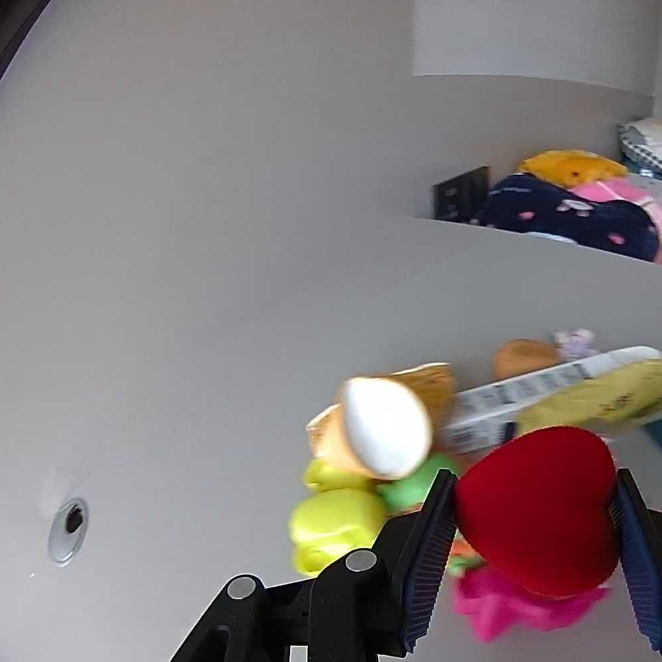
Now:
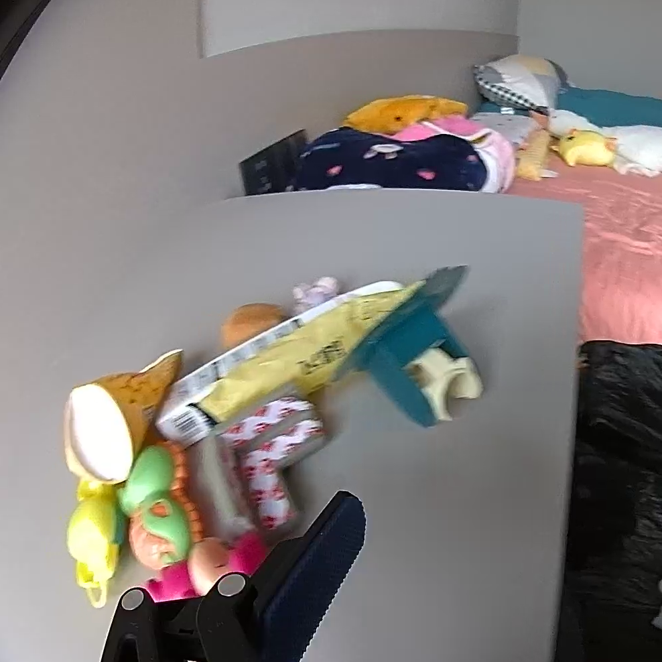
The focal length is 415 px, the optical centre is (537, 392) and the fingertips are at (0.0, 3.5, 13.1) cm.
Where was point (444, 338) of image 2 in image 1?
out of view
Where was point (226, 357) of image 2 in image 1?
[511, 383]
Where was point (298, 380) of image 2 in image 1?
[595, 418]
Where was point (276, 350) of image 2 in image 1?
[583, 390]
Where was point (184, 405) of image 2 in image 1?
[474, 419]
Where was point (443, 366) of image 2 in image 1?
out of view
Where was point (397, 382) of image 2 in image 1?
out of view
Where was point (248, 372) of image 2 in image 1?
[559, 404]
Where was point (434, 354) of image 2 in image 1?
out of view
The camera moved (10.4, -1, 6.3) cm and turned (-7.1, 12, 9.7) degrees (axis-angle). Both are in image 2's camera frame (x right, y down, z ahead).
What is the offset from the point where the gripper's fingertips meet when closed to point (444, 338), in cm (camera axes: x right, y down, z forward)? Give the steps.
Match in image 1: out of view, so can't triangulate
Estimated depth: about 19.8 cm
Right of the camera = (x - centre x) * depth / focal length = (444 - 537) * 19.8 / 415 = -4.4 cm
Down from the camera = (y - centre y) * depth / focal length = (338 - 392) * 19.8 / 415 = -2.6 cm
From the fingertips = (right, down, depth) - fingertips = (-4.4, -2.6, 19.8) - (0.0, 3.5, 13.1) = (-4.4, -6.1, 6.7) cm
Between the fingers? no
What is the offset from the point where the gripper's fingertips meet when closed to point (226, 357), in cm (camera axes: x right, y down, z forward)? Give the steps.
Match in image 1: (511, 383)
Lens distortion: too large to triangulate
Estimated depth: about 18.7 cm
Right of the camera: about -17.7 cm
Down from the camera: about -2.0 cm
From the fingertips = (right, down, depth) - fingertips = (-17.7, -2.0, 18.7) - (0.0, 3.5, 13.1) = (-17.7, -5.5, 5.6) cm
Between the fingers? no
